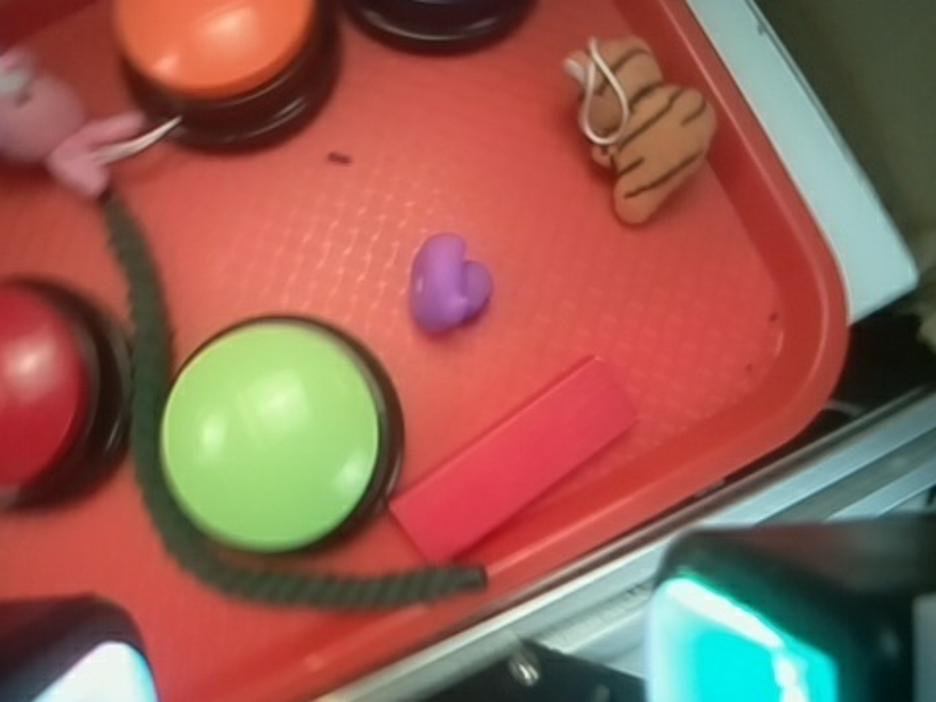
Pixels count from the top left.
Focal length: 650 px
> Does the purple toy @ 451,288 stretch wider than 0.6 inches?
yes
